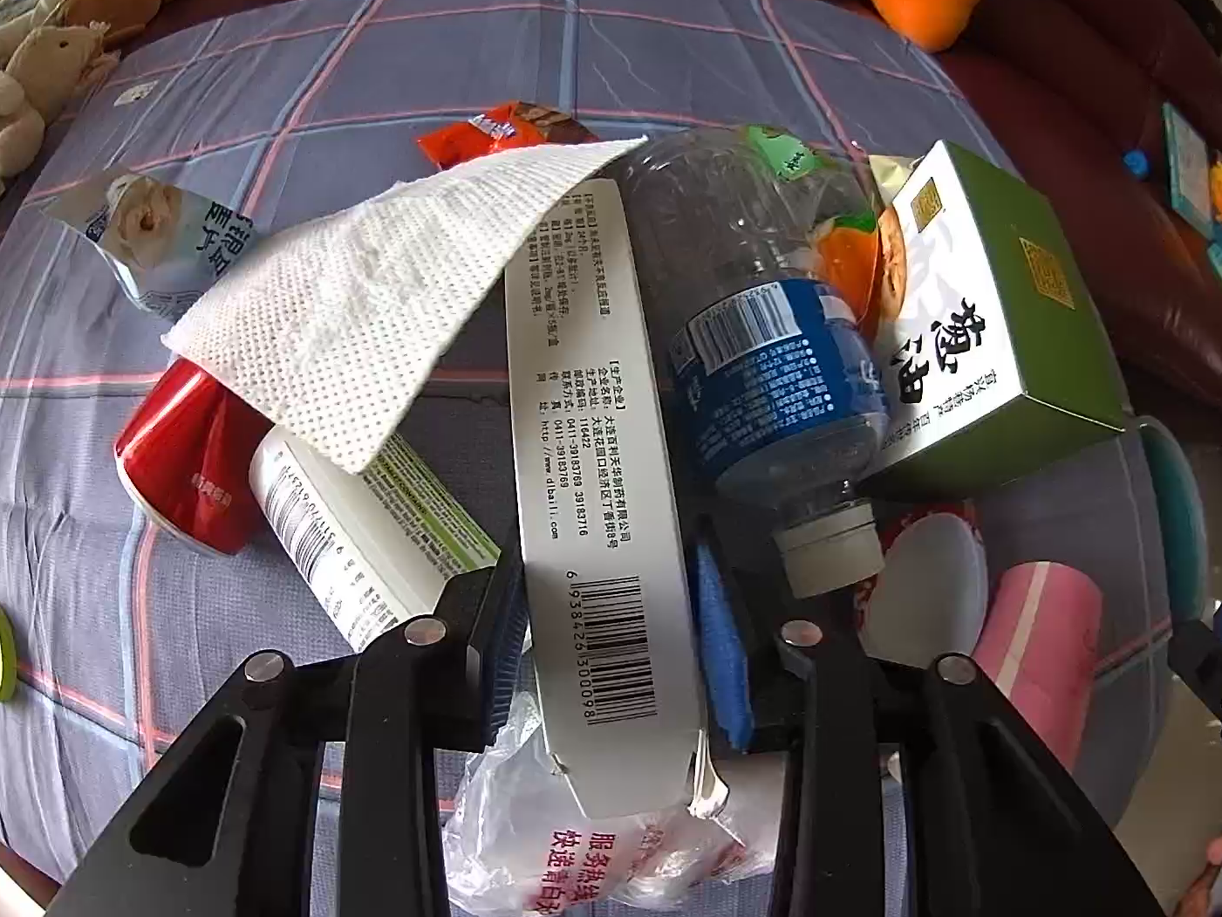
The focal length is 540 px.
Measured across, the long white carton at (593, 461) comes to 3 cm.
